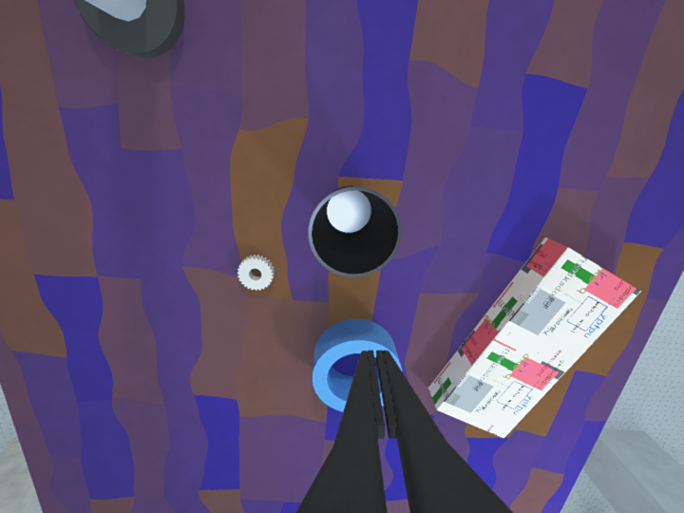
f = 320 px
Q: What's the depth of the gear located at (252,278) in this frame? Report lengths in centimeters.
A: Close to 38.1cm.
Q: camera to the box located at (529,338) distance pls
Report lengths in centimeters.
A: Somewhere near 38.7cm.
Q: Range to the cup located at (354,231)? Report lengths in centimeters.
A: It's about 37.2cm away.
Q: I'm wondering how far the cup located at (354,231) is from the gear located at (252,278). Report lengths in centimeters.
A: Approximately 13.6cm.
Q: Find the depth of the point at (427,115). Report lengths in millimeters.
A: The point at (427,115) sits about 335mm away.
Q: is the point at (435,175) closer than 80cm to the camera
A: yes
